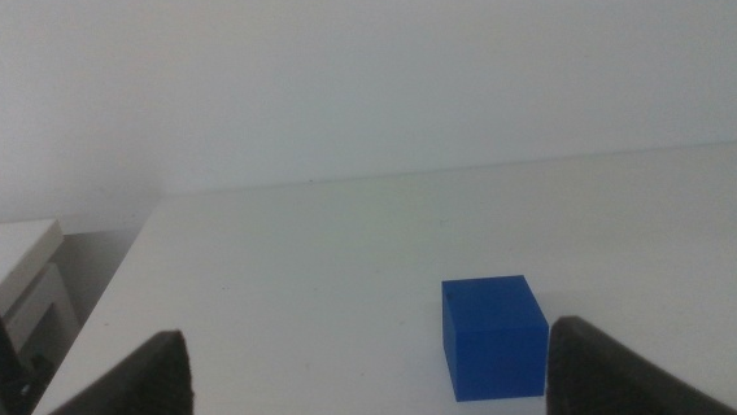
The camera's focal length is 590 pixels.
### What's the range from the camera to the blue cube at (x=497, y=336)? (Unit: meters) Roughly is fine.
0.33

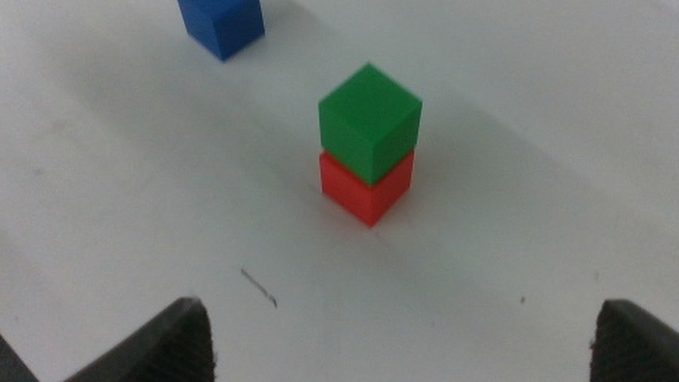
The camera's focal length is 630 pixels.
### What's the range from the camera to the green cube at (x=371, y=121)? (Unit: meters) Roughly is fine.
0.41

